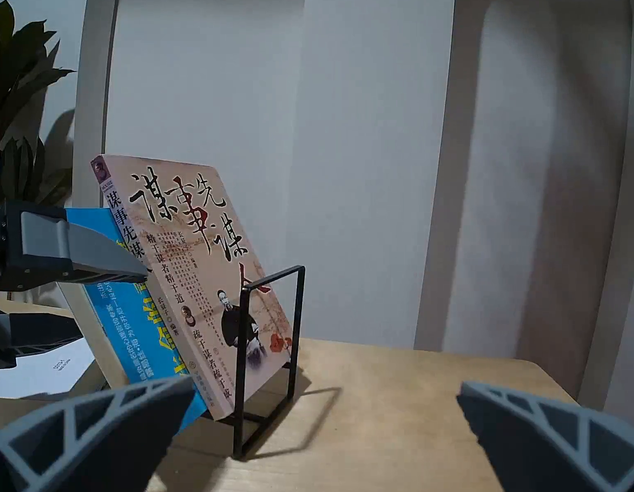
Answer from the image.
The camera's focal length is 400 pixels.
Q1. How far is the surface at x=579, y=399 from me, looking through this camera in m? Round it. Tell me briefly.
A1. 1.5 metres from the camera.

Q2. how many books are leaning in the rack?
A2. there are two books.

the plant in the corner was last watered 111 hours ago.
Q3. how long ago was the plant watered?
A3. 111 hours ago

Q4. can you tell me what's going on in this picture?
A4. robot gripper fingers are near a couple of books with chinese text propped in a black metal stand on a wooden table, with a pale curtain or panels and a dark green plant behind.

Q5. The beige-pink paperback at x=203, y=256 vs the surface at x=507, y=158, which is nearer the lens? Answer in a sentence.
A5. The beige-pink paperback at x=203, y=256 is in front.

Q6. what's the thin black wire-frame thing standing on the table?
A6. it's a bookend or book stand.

